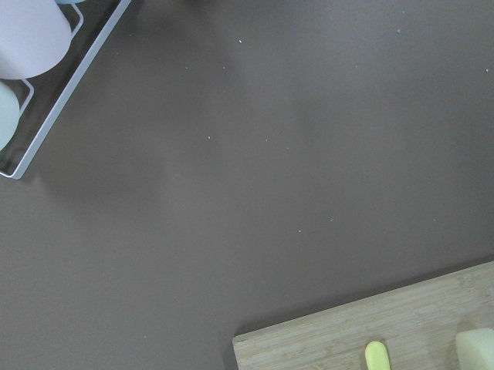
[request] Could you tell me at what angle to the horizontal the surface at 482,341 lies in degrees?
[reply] 72°
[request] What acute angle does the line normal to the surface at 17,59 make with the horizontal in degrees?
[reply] 27°
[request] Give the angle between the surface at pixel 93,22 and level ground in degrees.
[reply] 1°
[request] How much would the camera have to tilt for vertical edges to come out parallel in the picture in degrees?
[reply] 81°
